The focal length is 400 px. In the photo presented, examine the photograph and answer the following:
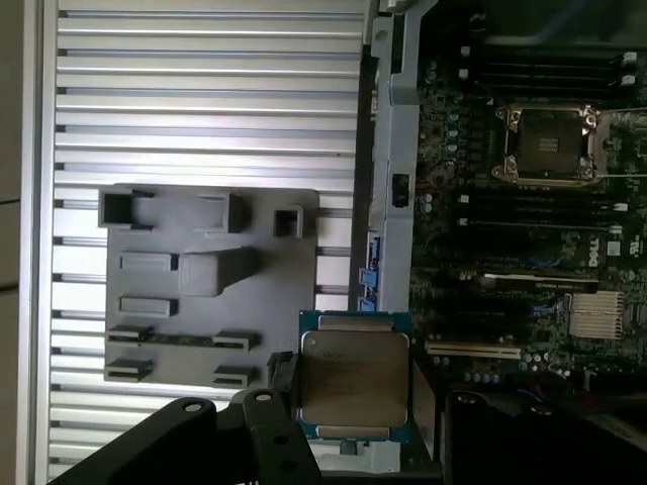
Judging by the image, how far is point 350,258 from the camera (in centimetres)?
39.3

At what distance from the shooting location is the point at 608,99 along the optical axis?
0.371 meters

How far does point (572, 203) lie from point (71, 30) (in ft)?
1.768

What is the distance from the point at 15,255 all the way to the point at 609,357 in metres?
1.708

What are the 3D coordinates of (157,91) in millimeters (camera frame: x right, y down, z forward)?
(-175, -163, 414)

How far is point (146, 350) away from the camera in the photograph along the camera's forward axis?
416mm

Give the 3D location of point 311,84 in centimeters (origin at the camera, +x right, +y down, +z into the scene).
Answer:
(-1.3, -16.6, 40.5)

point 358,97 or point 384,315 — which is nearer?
point 384,315

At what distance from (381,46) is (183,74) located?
0.251 m

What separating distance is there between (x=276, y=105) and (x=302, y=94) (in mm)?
29

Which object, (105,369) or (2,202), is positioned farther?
(2,202)

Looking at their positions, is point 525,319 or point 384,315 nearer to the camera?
point 384,315

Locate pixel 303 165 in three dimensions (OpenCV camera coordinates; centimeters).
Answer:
(-2.1, -8.4, 40.8)

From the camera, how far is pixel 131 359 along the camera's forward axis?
416 mm

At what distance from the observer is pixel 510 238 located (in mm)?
380

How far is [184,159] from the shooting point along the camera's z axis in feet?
1.361

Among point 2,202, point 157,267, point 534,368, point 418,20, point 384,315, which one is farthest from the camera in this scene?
point 2,202

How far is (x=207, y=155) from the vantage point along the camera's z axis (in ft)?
1.356

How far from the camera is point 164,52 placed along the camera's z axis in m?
0.413

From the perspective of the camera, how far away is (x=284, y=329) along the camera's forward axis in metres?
0.409

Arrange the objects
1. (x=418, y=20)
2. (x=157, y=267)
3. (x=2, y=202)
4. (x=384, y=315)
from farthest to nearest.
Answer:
(x=2, y=202)
(x=157, y=267)
(x=418, y=20)
(x=384, y=315)

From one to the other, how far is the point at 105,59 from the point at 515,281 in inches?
17.87

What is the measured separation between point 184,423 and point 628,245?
0.433 m
